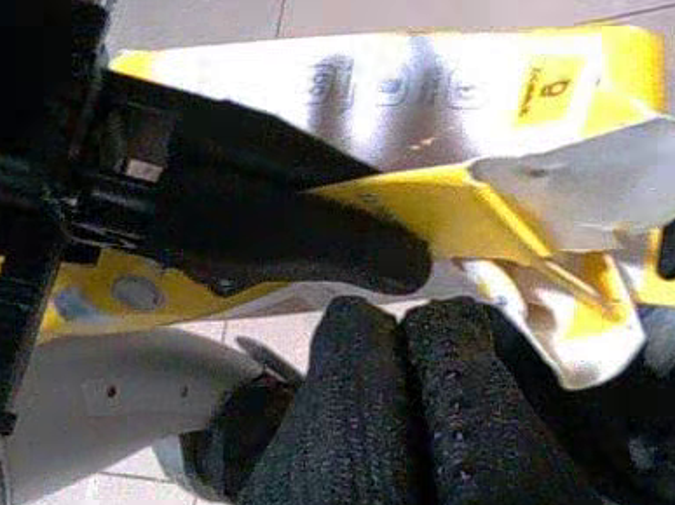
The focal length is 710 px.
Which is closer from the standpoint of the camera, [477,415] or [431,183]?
[477,415]

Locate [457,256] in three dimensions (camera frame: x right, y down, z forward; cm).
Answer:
(2.6, 0.1, 15.2)

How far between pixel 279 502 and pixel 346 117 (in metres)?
0.147

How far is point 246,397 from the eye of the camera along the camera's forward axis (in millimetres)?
381

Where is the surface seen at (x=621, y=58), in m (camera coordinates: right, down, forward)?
(0.067, -0.046, 0.164)

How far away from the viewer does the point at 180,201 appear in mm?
137

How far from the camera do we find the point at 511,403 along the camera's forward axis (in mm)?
71

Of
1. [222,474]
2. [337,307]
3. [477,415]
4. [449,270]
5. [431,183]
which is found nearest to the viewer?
[477,415]

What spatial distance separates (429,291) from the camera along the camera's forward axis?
176mm

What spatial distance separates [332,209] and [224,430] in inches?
9.90

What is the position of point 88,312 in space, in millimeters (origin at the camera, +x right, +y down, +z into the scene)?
(-69, 17, 194)

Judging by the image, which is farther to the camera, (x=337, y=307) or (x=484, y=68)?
(x=484, y=68)

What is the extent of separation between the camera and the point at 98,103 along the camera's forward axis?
135 mm

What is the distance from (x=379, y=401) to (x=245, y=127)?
88 millimetres

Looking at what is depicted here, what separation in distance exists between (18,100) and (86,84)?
12 millimetres

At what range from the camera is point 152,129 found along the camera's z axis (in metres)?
0.144

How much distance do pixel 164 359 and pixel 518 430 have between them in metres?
0.293

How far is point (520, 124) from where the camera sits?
17.1cm

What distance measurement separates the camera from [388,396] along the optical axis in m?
0.071

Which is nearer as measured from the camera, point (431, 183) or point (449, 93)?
point (431, 183)

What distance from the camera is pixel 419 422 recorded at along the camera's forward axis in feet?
0.228

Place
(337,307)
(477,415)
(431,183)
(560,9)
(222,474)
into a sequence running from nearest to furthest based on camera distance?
(477,415) → (337,307) → (431,183) → (222,474) → (560,9)

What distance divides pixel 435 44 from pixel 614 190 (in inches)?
3.49
